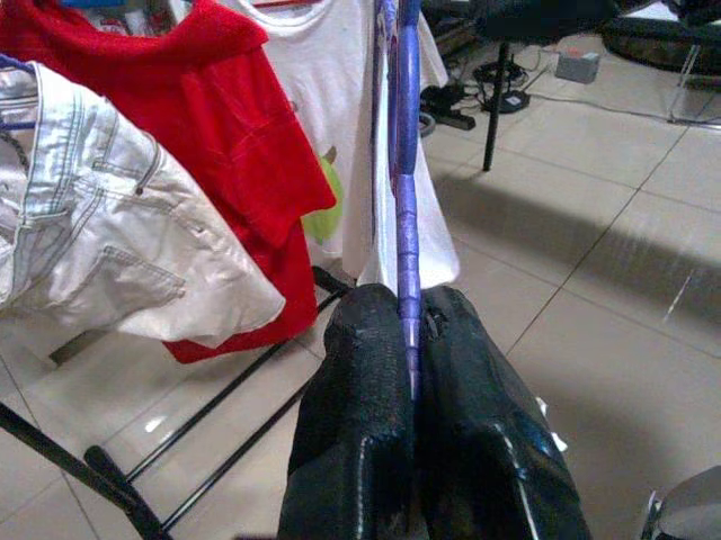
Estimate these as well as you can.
The vector from the purple bar located at column 407, row 203 to pixel column 697, row 501 has a length of 22.6 inches.
The vector from pixel column 359, row 384 to pixel column 459, row 439 has a length of 0.6 inches.
The vector from pixel column 240, row 172 to pixel column 151, row 423 has a length of 28.1 inches.
The vector from pixel column 87, row 152 to pixel column 208, row 396 has a length of 30.0 inches.
How much farther pixel column 240, row 172 is than pixel column 459, row 439 from the camera: 22.6 inches.
